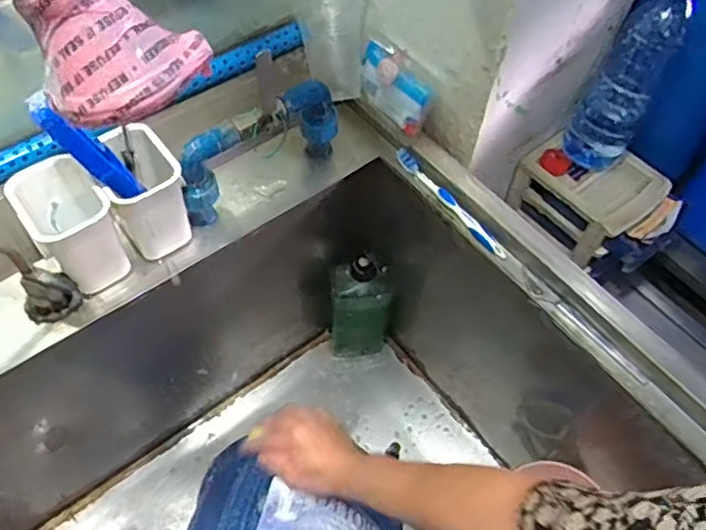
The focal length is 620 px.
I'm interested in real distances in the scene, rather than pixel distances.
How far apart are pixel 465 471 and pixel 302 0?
0.56 m

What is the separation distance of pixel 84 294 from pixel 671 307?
2.744 feet

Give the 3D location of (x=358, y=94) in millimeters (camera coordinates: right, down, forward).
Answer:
(7, -212, 770)

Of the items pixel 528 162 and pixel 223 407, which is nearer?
pixel 528 162

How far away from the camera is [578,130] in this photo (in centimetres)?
87.4

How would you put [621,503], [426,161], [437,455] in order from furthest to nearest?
[437,455] > [426,161] > [621,503]

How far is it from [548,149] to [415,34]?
0.952 ft

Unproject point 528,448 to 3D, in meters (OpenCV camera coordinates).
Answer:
(0.292, 0.306, 1.032)

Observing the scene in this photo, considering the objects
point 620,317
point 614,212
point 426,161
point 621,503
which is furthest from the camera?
point 614,212

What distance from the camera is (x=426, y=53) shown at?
716mm

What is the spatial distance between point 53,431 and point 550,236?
851mm

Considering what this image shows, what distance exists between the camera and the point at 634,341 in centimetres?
62.9

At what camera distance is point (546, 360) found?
1.02 meters

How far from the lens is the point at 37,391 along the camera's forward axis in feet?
3.40

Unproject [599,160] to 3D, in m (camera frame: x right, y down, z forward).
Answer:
(0.359, -0.152, 0.901)

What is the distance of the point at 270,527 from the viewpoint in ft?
2.06

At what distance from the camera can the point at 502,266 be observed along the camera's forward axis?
0.70 metres

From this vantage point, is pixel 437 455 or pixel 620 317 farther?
pixel 437 455

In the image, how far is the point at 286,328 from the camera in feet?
3.52

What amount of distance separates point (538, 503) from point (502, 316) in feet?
1.93

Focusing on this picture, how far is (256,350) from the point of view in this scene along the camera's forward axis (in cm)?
104.4

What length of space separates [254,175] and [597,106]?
469 mm

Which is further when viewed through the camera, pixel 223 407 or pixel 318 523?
pixel 223 407
